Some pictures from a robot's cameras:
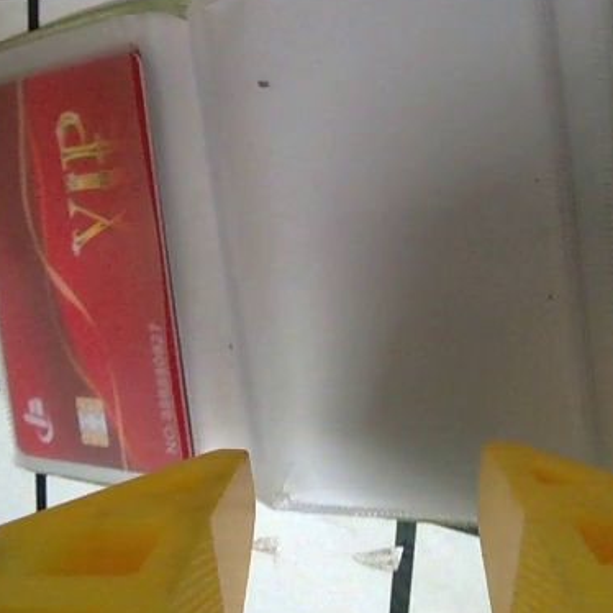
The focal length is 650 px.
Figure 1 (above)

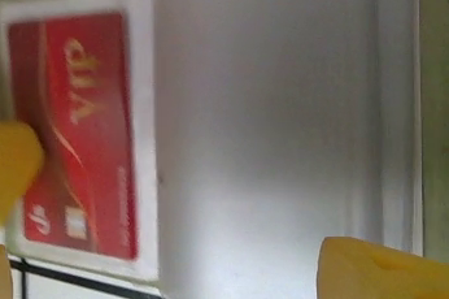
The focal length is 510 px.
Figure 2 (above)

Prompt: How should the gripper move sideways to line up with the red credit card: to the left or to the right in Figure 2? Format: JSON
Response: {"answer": "left"}

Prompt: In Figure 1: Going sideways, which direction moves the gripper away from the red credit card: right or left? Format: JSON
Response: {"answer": "right"}

